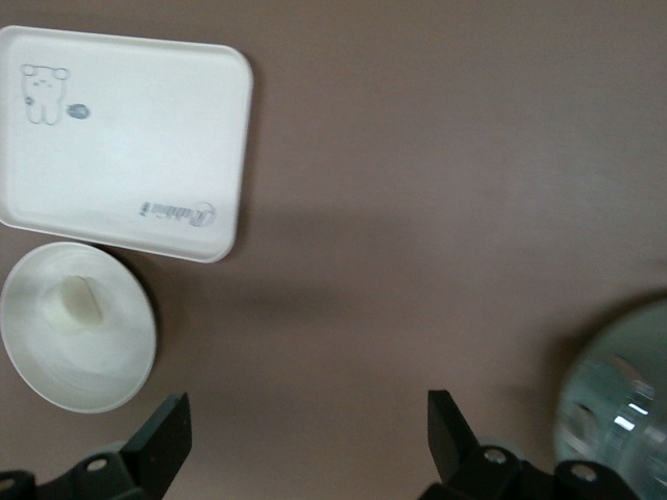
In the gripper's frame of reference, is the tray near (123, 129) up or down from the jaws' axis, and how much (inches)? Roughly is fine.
up: 6

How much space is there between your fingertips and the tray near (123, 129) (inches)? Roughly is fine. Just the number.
16

